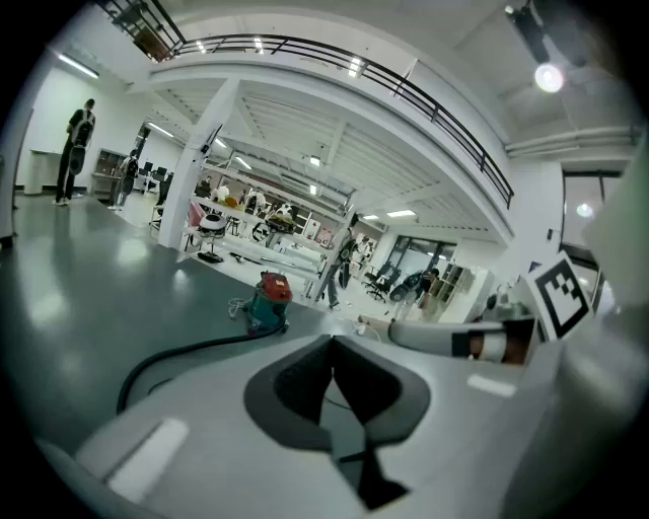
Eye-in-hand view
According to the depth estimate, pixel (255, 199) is 4.05 meters from the camera.
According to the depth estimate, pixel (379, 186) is 3.49 meters from the camera.
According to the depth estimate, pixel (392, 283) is 4.31 meters from the camera.
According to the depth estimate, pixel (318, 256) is 2.71 meters from the camera.
